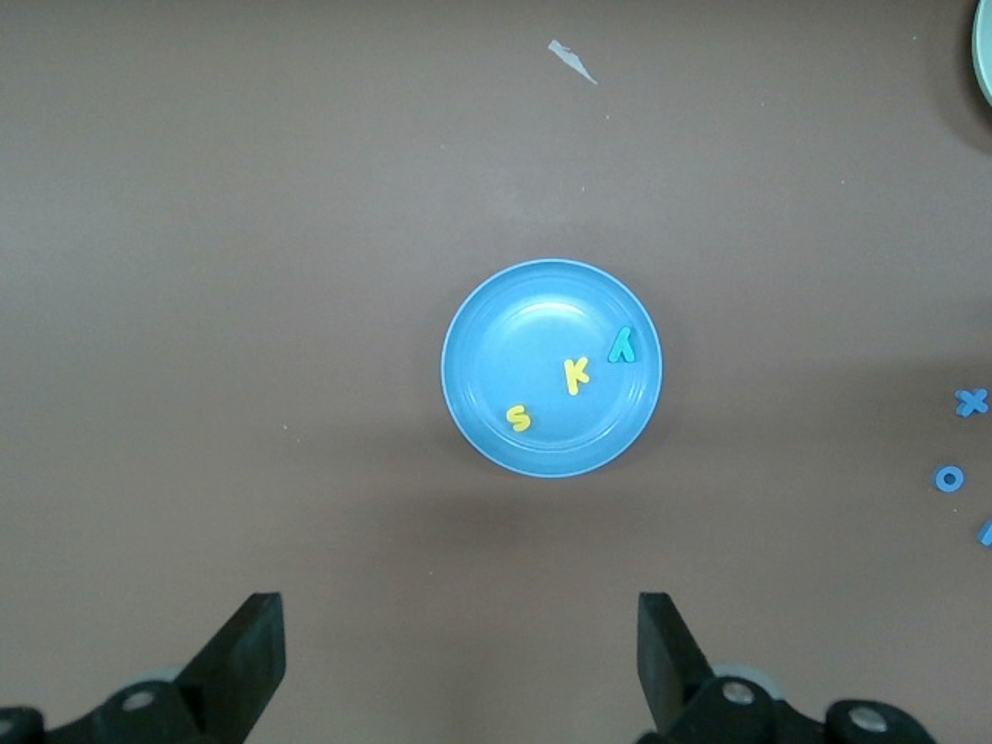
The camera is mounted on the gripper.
What left/right and up/down correction puts the blue plate at pixel column 552, row 347 dead ahead of the jaws?
Options: left: 6 centimeters, down: 6 centimeters | right: 6 centimeters, up: 6 centimeters | right: 6 centimeters, down: 6 centimeters | left: 6 centimeters, up: 6 centimeters
Answer: right: 6 centimeters, up: 6 centimeters
Along the gripper's pointing direction, how far is the fingertip plane from the blue plate at pixel column 552, row 347?
Options: 65 centimeters | 40 centimeters | 106 centimeters | 174 centimeters
Answer: 40 centimeters
